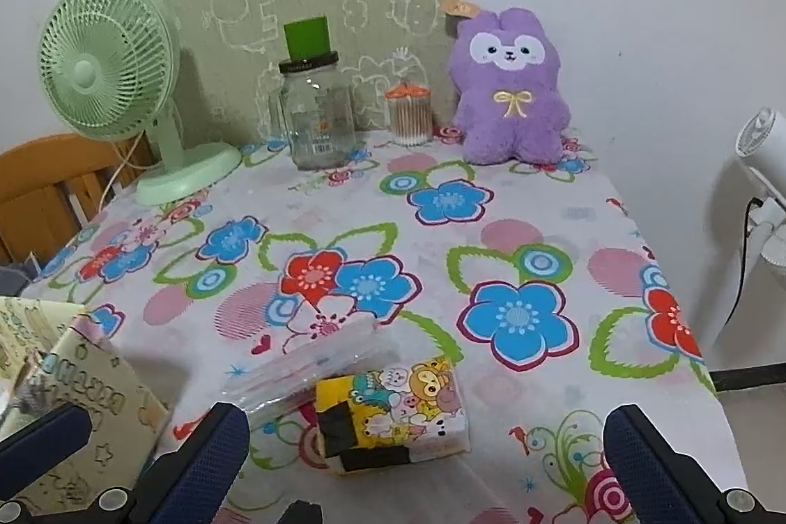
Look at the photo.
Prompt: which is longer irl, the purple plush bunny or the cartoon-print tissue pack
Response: The purple plush bunny.

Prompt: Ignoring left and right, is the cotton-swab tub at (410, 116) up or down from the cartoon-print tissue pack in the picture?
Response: Up.

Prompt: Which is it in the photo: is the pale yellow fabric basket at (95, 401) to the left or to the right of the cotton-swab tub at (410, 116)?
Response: Left.

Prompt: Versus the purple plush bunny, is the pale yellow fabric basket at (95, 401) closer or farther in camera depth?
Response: Closer.

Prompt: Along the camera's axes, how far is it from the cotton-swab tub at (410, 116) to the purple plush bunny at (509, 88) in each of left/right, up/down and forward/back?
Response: Right 0.116 m, then up 0.007 m, then back 0.076 m.

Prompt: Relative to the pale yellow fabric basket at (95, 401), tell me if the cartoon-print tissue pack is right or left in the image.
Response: Right.

